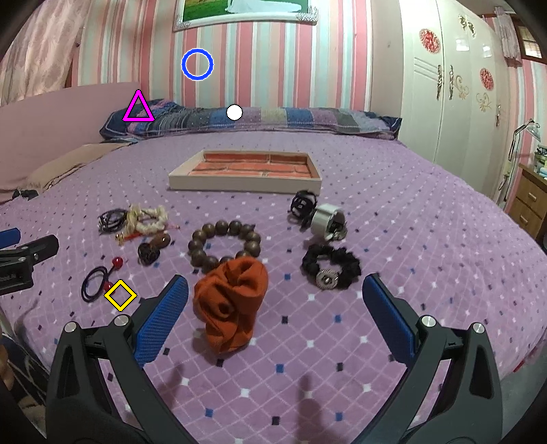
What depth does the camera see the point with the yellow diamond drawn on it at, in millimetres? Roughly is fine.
188 millimetres
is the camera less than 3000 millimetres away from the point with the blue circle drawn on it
yep
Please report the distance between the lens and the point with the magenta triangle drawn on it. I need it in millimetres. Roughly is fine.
1380 millimetres
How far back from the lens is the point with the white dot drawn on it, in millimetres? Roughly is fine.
1219 millimetres
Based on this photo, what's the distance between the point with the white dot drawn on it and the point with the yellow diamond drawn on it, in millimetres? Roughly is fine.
1283 millimetres
